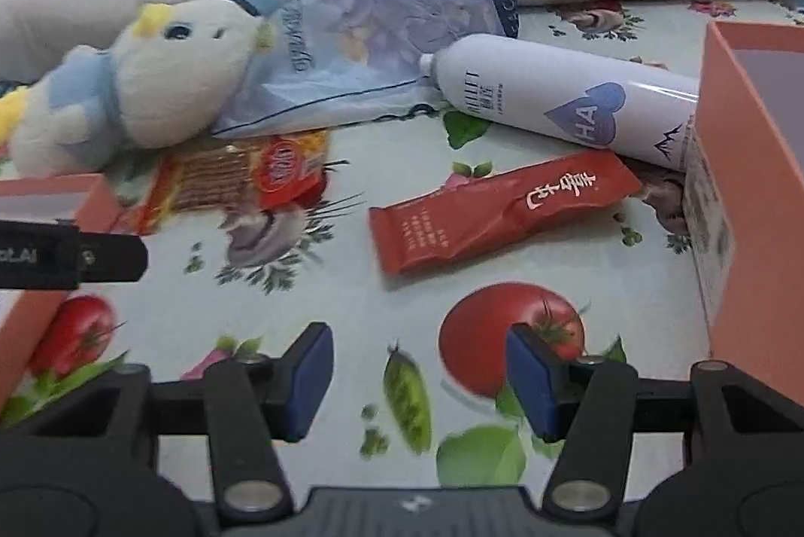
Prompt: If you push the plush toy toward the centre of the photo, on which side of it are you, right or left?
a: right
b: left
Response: b

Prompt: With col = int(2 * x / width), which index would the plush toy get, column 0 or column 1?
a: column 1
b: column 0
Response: b

